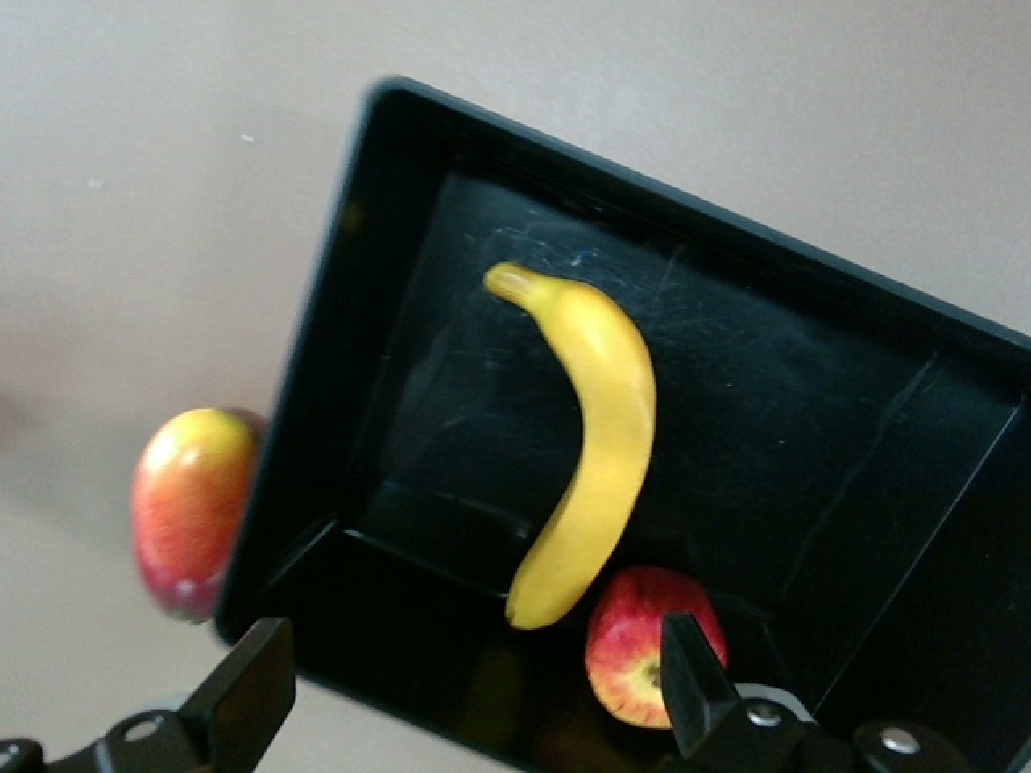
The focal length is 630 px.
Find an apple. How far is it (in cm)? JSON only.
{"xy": [641, 595], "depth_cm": 30.1}
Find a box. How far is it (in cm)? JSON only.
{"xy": [840, 482], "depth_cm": 31.9}
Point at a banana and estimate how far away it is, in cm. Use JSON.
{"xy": [596, 342], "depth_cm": 28.1}
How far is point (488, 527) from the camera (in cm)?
35.1
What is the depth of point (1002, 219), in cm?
27.9
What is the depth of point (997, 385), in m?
0.297
